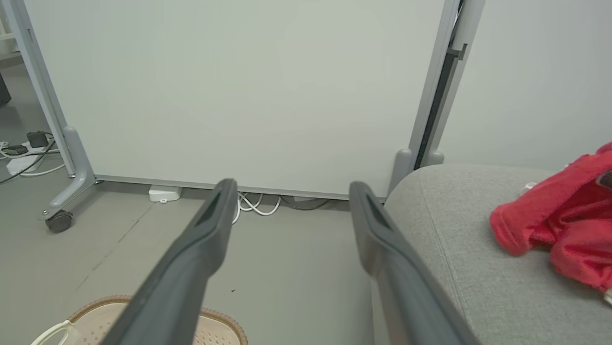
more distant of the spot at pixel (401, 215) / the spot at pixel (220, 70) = spot at pixel (220, 70)
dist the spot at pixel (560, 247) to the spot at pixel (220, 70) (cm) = 67.6
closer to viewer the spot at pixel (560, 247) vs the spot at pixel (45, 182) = spot at pixel (560, 247)
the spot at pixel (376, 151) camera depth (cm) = 75.6
